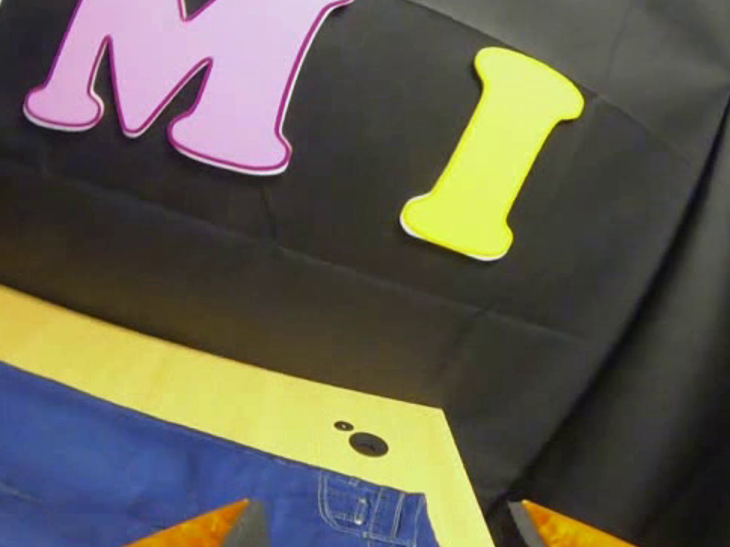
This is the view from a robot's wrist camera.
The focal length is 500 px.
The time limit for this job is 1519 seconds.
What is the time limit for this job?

1519 seconds

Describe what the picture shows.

A pink letter M and a yellow letter I sit on black fabric, with blue denim on a light wooden surface below and two orange gripper tips at the bottom edge.

Find which of the jeans at [18, 481] and the surface at [412, 48] lies farther from the camera.

surface at [412, 48]

Estimate the true distance between the surface at [658, 143] and the jeans at [18, 481]. Answer in inches. Leave out the unit.

37.9

What's the 3D distance the surface at [481, 394] to the surface at [638, 487] (inches)? Leave out the unit.

17.6

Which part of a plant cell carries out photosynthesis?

The chloroplast

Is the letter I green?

No, the letter I is yellow.

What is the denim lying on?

It is lying on a light, wood-coloured surface.

How far away from the viewer does the surface at [481, 394] sit (inches)? Leave out the unit.

29.4

